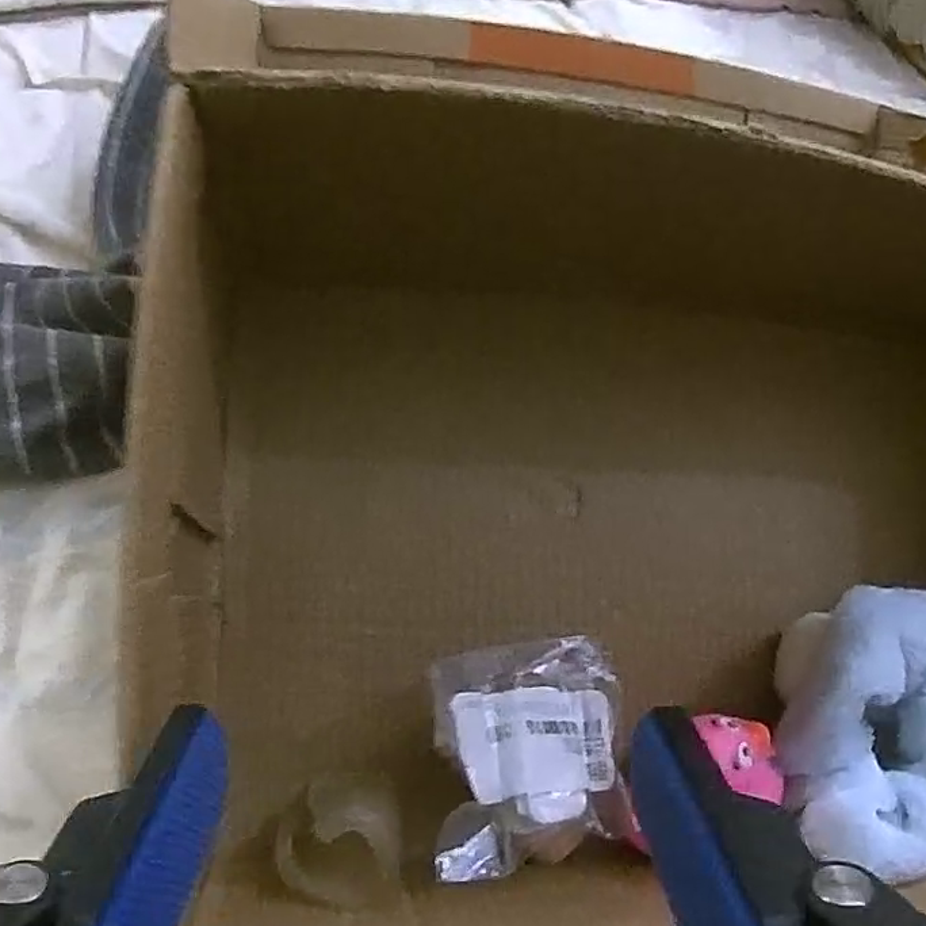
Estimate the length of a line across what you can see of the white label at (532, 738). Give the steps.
Actual span ≈ 2.9 cm
Edge pixels: (528, 686), (537, 793)
Span in the image = sqrt((537 - 528)^2 + (793 - 686)^2) = 107 px
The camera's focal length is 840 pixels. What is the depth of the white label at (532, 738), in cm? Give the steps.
Depth = focal length * actual span / span in the image = 840 * 2.9 / 107 = 22.8 cm
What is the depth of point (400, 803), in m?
0.227
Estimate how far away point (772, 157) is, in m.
0.166
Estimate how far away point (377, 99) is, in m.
0.153
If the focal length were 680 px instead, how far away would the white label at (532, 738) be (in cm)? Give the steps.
Depth = focal length * actual span / span in the image = 680 * 2.9 / 107 = 18.4 cm
